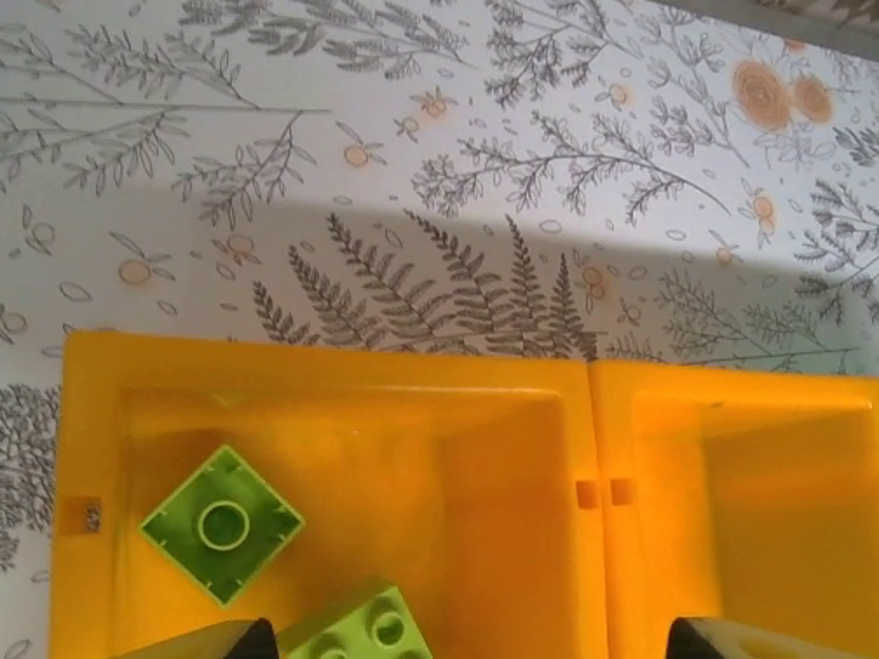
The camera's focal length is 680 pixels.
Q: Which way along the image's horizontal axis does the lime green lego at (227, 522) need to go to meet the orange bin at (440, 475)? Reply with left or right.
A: Right.
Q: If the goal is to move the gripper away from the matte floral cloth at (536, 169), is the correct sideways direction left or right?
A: Left.
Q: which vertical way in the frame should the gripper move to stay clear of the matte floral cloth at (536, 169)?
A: Down.
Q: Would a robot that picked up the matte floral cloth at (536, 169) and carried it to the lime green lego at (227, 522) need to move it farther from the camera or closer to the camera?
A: Closer.
